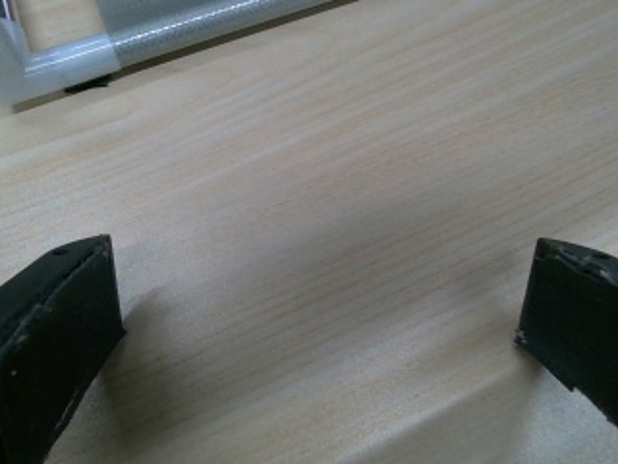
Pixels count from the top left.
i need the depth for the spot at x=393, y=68 It's roughly 0.142 metres from the lens.
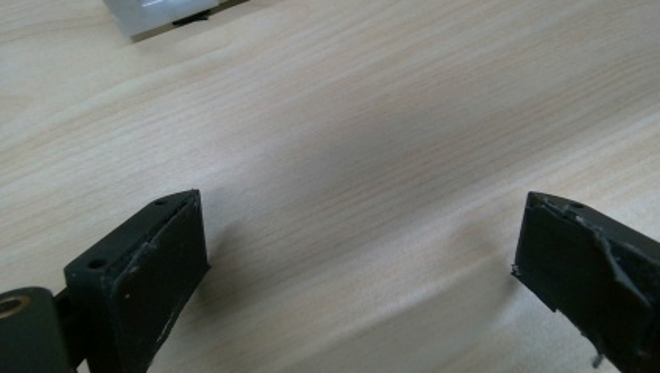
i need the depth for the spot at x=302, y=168 It's roughly 0.116 metres from the lens.
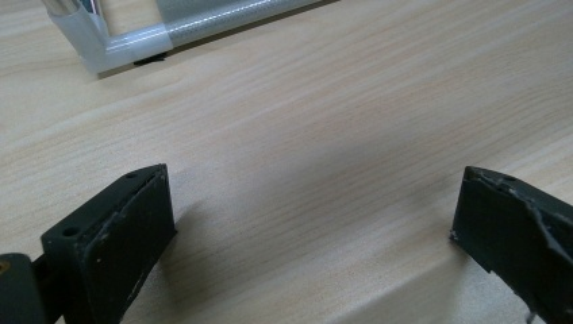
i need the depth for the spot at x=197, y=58 It's roughly 0.136 metres from the lens.
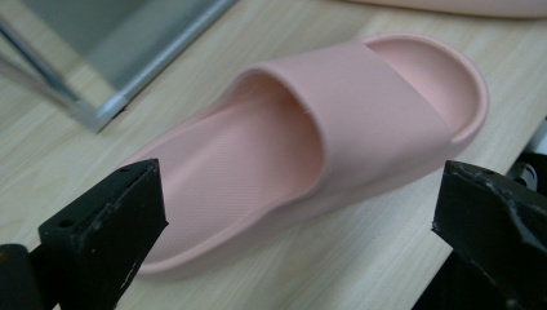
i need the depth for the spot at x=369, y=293 It's roughly 0.178 metres from the lens.
